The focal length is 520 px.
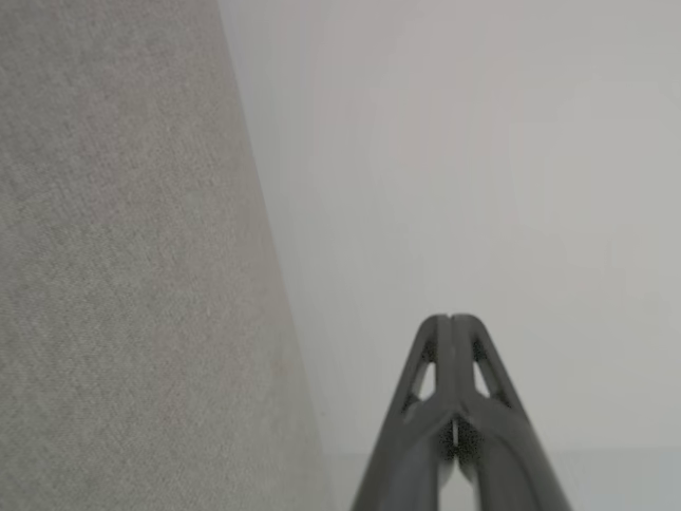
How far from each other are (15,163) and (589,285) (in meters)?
0.60

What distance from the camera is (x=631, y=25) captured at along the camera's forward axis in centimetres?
44.8

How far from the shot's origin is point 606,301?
24.82 inches

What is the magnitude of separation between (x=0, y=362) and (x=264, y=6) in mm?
433

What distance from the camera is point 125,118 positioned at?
0.838 ft

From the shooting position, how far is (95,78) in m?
0.24

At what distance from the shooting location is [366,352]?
0.78 meters

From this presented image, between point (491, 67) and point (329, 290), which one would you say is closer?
point (491, 67)

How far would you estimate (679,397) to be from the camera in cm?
69.6

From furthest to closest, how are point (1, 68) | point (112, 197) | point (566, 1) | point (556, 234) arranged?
point (556, 234) → point (566, 1) → point (112, 197) → point (1, 68)

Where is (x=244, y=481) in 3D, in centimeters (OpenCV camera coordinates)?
(-6.1, 14.7, 36.2)

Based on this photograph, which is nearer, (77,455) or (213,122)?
(77,455)

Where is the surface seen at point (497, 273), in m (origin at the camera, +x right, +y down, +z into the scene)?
(0.197, 0.024, 0.647)

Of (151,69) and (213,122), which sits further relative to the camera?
(213,122)

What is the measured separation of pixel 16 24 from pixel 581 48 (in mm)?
451

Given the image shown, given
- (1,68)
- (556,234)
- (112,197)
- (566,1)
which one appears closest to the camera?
(1,68)

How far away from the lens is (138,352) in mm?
259

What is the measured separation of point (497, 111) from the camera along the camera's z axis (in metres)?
0.53

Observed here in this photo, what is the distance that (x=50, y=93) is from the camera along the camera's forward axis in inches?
8.44

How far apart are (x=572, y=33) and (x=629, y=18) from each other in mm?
54

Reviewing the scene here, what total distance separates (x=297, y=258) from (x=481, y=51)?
0.34 m

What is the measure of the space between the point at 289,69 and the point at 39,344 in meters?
0.42

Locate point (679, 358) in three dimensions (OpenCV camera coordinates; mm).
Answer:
(464, 145, 655)
